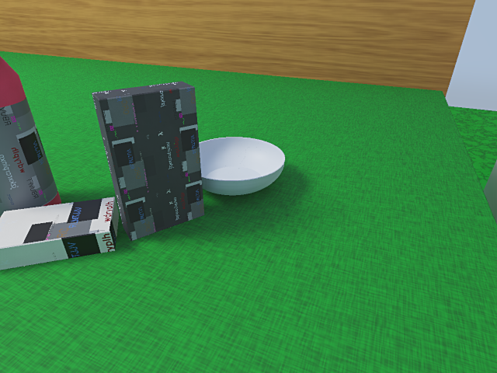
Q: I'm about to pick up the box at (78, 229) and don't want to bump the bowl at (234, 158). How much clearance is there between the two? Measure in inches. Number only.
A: 3.2
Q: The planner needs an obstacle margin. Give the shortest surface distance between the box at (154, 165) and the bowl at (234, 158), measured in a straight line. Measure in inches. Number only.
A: 0.2
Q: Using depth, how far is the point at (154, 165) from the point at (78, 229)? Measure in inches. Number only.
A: 3.5
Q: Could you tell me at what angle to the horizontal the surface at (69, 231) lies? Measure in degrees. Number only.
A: 0
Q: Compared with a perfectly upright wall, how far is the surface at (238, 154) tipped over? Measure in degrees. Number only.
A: 45
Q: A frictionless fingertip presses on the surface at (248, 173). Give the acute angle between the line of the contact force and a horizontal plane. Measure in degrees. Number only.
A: 90
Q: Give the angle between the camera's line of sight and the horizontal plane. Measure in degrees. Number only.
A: 30
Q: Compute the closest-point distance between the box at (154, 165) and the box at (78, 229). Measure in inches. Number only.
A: 0.2
